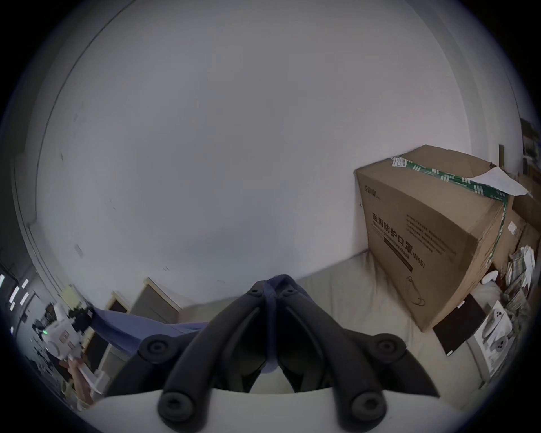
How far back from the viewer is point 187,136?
22.91 inches

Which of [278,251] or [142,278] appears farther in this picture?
[142,278]

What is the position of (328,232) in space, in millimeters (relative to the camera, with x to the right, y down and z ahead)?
(306, 84, 799)

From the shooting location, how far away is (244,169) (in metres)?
0.658

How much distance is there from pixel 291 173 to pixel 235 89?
0.436 metres

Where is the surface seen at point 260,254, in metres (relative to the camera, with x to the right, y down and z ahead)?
(-0.055, 0.203, 0.843)

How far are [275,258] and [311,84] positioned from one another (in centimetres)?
86.4

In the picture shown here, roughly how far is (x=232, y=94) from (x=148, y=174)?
556 millimetres

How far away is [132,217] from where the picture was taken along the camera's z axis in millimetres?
729

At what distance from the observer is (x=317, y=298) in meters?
0.732

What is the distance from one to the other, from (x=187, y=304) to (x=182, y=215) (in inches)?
32.16

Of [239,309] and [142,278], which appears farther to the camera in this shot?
[142,278]

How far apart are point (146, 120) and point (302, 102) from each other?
28.82 inches

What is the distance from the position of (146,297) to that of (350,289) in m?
1.326

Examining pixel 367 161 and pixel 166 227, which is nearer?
pixel 367 161

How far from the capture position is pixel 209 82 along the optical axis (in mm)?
486

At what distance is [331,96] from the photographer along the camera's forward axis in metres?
0.525

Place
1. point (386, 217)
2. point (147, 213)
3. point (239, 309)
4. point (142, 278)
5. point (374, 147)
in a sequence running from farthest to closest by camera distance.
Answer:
point (142, 278) > point (147, 213) > point (374, 147) > point (386, 217) > point (239, 309)

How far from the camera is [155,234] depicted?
0.778 meters

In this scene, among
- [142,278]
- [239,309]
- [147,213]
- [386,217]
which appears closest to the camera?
[239,309]

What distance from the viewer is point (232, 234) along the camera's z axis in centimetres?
78.8

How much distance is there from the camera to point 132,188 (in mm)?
657

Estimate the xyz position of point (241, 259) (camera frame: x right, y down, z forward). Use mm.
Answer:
(-159, 235, 855)
